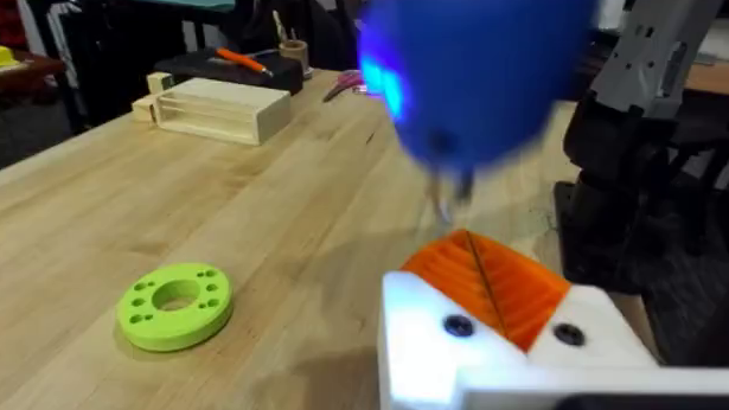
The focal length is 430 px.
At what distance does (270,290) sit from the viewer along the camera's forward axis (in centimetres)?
39.5

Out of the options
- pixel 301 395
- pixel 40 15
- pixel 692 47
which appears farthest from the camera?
pixel 40 15

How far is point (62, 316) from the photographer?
35.8 centimetres

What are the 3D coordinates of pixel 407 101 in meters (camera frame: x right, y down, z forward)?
(0.009, -0.021, 0.089)

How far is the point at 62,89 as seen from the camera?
2030mm

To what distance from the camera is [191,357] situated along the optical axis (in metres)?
0.330

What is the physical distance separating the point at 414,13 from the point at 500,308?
0.087 metres

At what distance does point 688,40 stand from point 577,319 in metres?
0.366

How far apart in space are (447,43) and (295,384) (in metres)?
0.293

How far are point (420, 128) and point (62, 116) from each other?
3445 millimetres

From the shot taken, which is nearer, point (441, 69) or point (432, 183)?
point (441, 69)

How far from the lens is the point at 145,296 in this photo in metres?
0.354

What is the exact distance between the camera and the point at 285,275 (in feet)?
1.353

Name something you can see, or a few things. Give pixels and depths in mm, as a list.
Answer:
- screwdriver (473,65): 79 mm
- wooden block (218,109): 659 mm
- white mount (401,348): 103 mm

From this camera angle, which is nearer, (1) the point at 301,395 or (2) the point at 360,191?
(1) the point at 301,395

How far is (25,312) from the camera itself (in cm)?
36.1

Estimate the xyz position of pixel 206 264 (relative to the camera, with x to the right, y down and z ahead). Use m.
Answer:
(-0.154, 0.059, 0.421)

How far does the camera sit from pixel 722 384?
8.1cm
